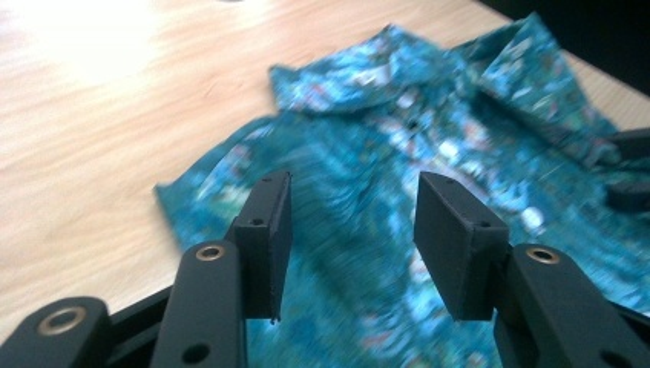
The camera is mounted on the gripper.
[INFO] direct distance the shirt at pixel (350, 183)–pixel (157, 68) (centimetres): 18
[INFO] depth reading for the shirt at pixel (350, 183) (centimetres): 19
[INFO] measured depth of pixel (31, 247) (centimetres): 16
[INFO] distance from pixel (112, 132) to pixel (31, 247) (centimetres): 8
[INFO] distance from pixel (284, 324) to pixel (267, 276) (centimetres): 9
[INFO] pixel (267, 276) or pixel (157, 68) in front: pixel (267, 276)
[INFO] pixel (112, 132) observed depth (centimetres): 21
